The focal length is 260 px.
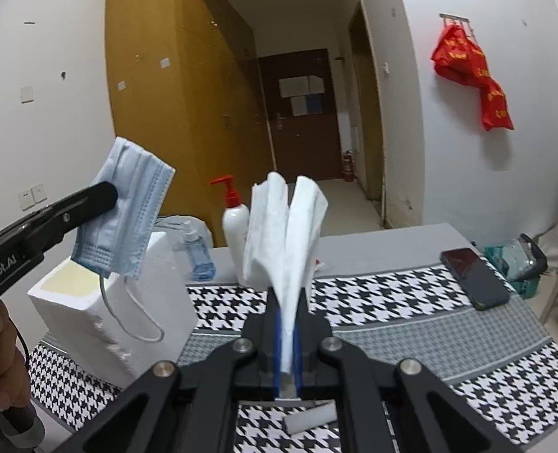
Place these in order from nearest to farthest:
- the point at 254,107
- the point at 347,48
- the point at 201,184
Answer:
1. the point at 201,184
2. the point at 347,48
3. the point at 254,107

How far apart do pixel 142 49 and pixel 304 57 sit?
2.735 meters

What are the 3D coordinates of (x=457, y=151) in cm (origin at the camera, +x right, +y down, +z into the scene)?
(95.5, -40.7, 108.9)

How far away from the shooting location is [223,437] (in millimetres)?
44

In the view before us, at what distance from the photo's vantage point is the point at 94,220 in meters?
0.129

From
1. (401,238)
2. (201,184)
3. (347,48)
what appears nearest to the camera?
(401,238)

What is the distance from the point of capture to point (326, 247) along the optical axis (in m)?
0.543

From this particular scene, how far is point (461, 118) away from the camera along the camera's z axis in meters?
1.012

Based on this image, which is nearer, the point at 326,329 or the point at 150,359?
the point at 326,329

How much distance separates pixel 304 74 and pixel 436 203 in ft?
9.788

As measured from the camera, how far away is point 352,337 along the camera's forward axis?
1.022ft

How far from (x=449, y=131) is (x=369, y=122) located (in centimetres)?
154.6

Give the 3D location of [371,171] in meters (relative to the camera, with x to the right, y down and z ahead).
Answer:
(1.028, -0.617, 2.697)

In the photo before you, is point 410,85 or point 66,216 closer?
point 66,216

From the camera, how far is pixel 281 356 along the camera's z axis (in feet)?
0.273

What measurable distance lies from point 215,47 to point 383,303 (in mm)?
2194

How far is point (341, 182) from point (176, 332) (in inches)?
139.28

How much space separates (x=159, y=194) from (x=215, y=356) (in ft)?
0.419

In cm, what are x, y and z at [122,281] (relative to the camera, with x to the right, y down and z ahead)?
(-17.1, 5.9, 23.8)

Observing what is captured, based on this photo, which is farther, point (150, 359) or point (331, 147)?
point (331, 147)

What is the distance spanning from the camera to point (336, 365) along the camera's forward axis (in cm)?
7.1

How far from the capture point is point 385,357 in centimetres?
26.7

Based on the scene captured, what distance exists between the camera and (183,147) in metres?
1.398
